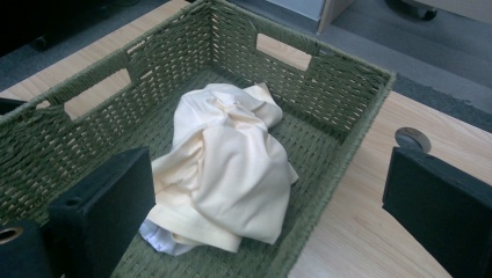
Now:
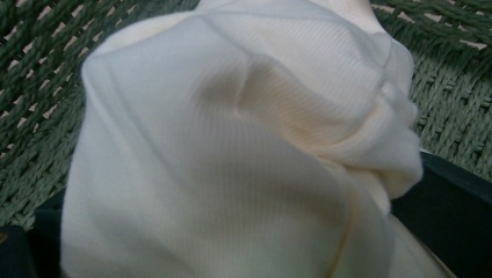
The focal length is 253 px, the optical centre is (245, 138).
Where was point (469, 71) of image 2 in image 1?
[304, 120]
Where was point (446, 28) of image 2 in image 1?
[296, 104]
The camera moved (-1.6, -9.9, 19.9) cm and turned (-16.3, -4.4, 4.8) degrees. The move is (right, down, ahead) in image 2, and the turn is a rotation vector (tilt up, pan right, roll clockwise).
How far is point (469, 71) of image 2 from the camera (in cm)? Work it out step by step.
Match in image 1: (304, 120)
Lens distortion: small
Corrected for the turn = (304, 120) rotated by (16.3, 4.4, -4.8) degrees = (325, 36)
Shift in x = 325 - 469 = -144 px
Pixels from centre = 325 - 245 = 80 px
Depth = (focal length · move right - pixels from centre · move ahead) / shift = (253 · (-1.6) - 80 · 19.9) / (-144) = (-404.8 - 1592) / (-144) = -1996.8 / (-144) = 13.9 cm
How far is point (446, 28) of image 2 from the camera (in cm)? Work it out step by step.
Match in image 1: (296, 104)
Lens distortion: small
Corrected for the turn = (296, 104) rotated by (16.3, 4.4, -4.8) degrees = (316, 18)
Shift in x = 316 - 446 = -130 px
Pixels from centre = 316 - 245 = 71 px
Depth = (focal length · move right - pixels from centre · move ahead) / shift = (253 · (-1.6) - 71 · 19.9) / (-130) = (-404.8 - 1412.9) / (-130) = -1817.7 / (-130) = 14.0 cm
